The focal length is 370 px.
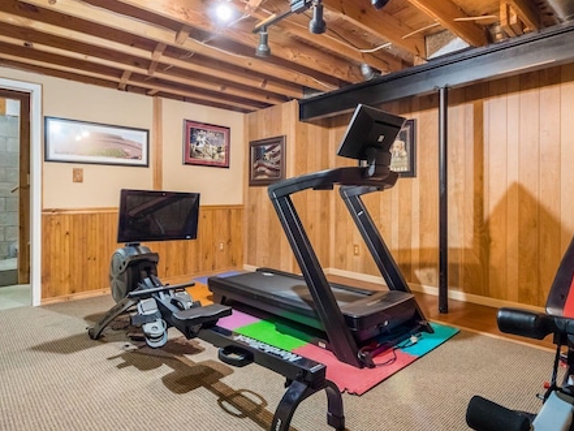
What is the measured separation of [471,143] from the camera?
358cm

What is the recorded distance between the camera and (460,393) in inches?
77.6

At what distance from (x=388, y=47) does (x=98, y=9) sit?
259cm

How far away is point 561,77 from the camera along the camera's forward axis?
2.95 metres

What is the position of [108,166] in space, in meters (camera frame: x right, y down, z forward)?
(-2.06, -0.58, 4.43)

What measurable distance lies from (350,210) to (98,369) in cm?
211

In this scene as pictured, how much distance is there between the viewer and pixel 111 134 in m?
4.42

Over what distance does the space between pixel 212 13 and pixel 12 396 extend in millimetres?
2780

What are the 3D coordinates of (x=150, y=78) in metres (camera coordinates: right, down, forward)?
(-1.54, -1.56, 4.28)

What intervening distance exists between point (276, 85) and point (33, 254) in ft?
10.5

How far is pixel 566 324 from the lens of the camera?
136 centimetres

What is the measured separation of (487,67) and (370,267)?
8.60 ft

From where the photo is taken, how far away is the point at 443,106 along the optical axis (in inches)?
129

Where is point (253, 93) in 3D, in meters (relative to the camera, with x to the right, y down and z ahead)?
(-0.42, -1.57, 4.70)

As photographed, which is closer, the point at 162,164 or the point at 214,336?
the point at 214,336

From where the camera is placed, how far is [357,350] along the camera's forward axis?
7.62 feet

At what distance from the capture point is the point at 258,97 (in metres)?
4.77

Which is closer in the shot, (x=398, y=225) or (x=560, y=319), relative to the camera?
(x=560, y=319)

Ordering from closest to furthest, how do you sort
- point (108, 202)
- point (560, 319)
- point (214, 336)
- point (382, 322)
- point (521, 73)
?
point (560, 319)
point (214, 336)
point (382, 322)
point (521, 73)
point (108, 202)

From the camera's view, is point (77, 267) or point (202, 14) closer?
point (202, 14)

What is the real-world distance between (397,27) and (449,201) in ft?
5.90

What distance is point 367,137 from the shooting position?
2.20m

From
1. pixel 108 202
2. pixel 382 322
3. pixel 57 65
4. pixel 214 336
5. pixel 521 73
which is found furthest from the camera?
pixel 108 202
